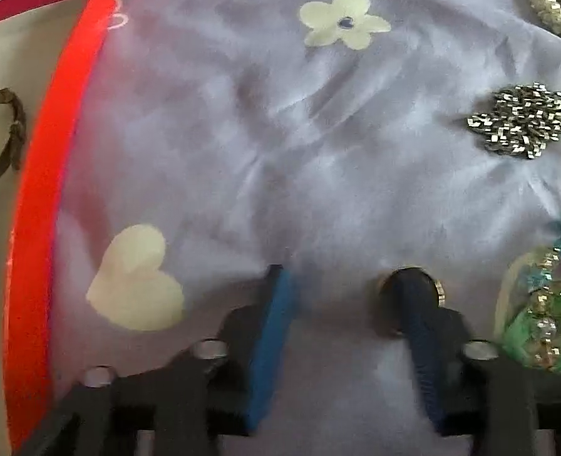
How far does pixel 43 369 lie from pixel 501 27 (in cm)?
25.3

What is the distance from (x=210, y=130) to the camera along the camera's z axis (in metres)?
0.148

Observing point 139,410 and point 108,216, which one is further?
point 108,216

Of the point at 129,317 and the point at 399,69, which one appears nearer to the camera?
the point at 129,317

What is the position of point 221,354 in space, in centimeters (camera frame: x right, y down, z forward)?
(-1.4, 2.8, 8.2)

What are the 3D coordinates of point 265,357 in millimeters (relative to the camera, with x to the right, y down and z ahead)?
(-4, 30, 86)

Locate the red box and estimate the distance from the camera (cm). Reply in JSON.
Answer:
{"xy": [49, 170], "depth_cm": 13.2}

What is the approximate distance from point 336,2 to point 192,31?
7.3cm

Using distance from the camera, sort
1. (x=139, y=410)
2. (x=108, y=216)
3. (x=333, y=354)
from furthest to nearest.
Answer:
(x=108, y=216) > (x=333, y=354) > (x=139, y=410)

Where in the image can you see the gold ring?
[412,301]

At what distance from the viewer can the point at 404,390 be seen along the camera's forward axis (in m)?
0.107

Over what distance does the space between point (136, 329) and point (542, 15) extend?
25.2cm

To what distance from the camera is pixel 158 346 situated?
11.8cm

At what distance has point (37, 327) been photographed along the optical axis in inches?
4.50

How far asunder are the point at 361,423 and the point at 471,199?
88mm

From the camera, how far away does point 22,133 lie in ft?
0.496

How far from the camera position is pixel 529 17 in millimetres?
159

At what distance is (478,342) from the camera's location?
0.078 m

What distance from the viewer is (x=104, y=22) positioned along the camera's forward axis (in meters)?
0.172
